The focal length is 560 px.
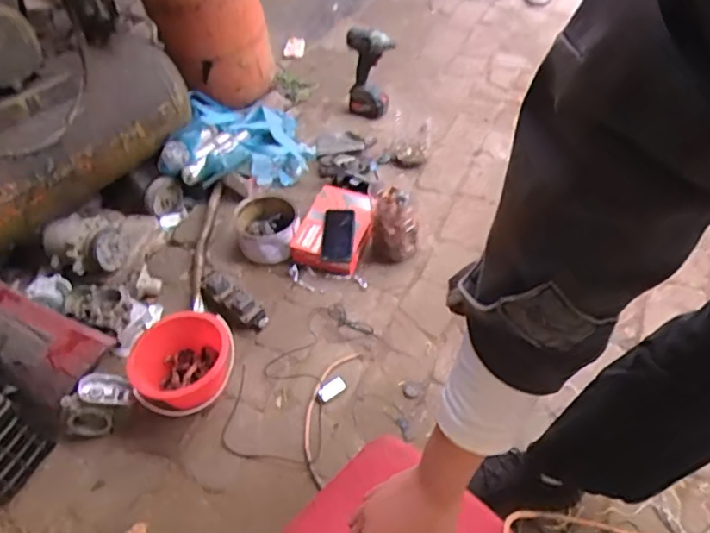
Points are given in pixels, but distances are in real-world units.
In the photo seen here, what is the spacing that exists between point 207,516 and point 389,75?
1295 mm

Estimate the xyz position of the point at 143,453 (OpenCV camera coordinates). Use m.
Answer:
(-0.371, 0.327, 0.977)

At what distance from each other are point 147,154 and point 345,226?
46.2cm

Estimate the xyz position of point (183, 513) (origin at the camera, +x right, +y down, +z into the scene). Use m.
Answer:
(-0.282, 0.407, 0.920)

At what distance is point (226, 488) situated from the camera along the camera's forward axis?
94.4 cm

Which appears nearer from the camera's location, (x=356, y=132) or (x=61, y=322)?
(x=61, y=322)

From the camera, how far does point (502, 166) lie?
1.519m

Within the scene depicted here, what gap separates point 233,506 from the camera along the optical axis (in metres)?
0.927

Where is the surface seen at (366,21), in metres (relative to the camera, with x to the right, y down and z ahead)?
(0.043, -0.910, 2.071)

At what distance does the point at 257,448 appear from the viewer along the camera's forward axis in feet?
3.232

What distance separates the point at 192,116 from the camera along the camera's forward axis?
132.9cm

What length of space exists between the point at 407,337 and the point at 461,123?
29.13 inches

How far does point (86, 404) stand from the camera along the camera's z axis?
0.944 m

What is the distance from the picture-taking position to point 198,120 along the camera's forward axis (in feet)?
4.359

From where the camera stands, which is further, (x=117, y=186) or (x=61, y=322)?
(x=117, y=186)

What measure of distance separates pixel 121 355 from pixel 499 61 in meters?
1.540

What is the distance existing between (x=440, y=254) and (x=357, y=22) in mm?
1176

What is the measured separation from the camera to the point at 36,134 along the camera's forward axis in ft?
3.241

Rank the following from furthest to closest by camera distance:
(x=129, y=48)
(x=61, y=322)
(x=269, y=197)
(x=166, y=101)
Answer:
(x=269, y=197)
(x=166, y=101)
(x=129, y=48)
(x=61, y=322)

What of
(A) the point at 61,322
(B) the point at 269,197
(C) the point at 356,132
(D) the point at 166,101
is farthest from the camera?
(C) the point at 356,132

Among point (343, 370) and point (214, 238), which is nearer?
point (343, 370)

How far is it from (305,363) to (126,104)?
64.1cm

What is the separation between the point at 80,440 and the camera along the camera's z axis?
98.7cm
